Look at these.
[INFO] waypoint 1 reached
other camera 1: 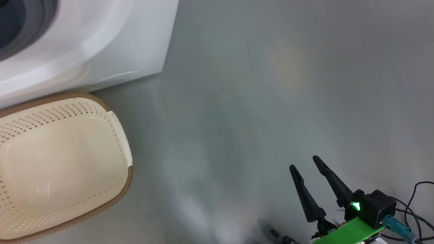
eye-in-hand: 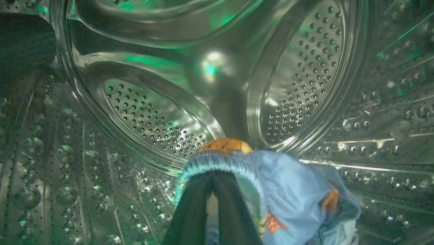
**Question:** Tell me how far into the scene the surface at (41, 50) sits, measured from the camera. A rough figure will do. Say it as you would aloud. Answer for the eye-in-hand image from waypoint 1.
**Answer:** Eighteen centimetres.

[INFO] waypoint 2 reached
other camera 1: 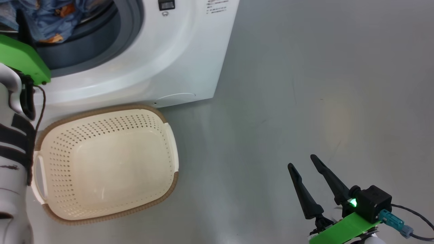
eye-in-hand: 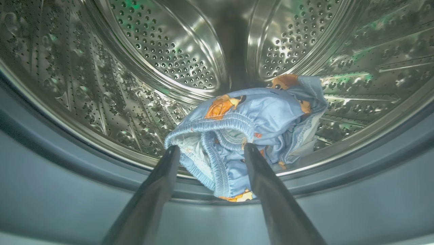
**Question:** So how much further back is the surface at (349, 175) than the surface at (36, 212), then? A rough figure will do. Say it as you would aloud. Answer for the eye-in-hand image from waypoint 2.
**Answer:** Three centimetres.

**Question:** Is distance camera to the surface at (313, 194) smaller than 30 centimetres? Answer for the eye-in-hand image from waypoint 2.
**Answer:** Yes.

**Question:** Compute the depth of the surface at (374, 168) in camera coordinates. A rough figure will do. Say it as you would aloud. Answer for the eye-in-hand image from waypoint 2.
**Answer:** Twelve centimetres.

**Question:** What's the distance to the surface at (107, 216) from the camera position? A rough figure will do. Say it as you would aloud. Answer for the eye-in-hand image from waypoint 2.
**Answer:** Thirteen centimetres.

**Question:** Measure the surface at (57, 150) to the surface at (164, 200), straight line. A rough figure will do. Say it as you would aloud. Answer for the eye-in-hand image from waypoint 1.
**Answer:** Seventeen centimetres.

